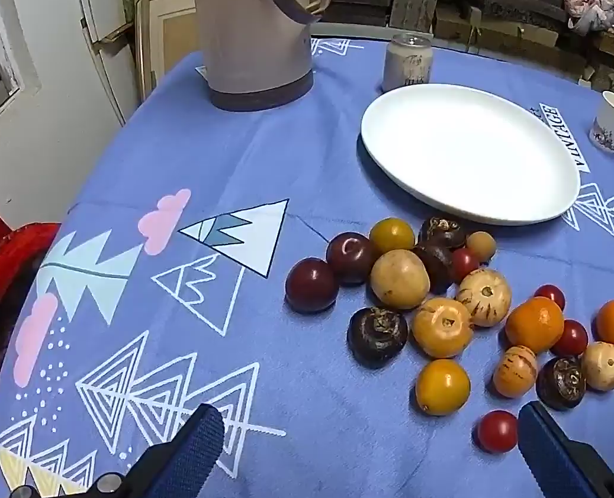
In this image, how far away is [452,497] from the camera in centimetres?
18.7

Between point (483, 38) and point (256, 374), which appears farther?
point (483, 38)

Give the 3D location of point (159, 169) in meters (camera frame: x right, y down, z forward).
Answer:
(-0.183, -0.101, 0.417)

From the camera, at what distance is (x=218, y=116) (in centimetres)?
48.0

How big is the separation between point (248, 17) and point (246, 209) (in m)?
0.241

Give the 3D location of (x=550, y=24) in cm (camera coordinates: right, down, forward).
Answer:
(83.6, -90.2, 95.2)

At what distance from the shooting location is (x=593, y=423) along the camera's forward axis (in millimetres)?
198

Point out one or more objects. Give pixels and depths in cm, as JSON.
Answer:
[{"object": "tabletop", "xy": [310, 492], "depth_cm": 20.2}]

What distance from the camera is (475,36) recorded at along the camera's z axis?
1103 millimetres

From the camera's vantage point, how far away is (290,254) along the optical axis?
0.322 meters

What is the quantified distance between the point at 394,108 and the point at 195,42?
47.42 inches

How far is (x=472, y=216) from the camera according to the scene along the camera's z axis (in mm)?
300

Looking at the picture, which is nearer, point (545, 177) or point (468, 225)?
point (468, 225)

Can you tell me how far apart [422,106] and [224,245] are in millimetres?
305

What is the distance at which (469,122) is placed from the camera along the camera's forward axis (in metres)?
0.426

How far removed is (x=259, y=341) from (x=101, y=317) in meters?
0.161

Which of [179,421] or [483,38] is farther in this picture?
[483,38]

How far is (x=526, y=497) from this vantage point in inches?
6.92
